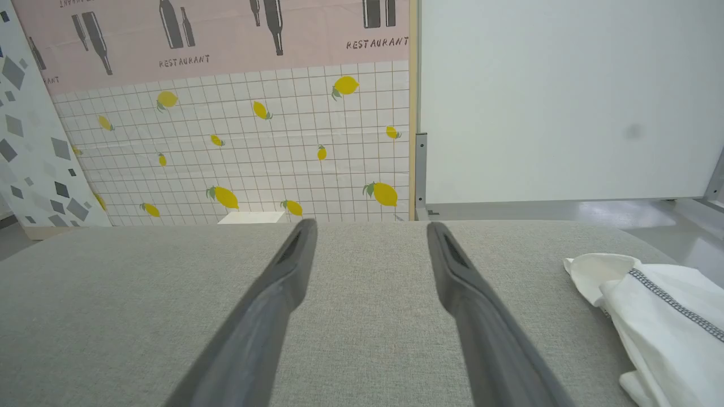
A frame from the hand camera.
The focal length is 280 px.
camera range to pixel <641, 272> - 22.5 cm.
viewer distance to the crumpled white thin-fabric garment at <662, 316> - 19.9 cm.
viewer distance to pixel <619, 31> - 83.7 cm.
camera depth of pixel <510, 123> - 98.9 cm.
depth reading for pixel <339, 143> - 90.1 cm.
camera range to pixel <439, 133> - 103.0 cm.
point-to-point distance the crumpled white thin-fabric garment at <662, 316>–pixel <297, 194> - 92.6 cm.
pixel <297, 194> depth estimate - 99.5 cm.
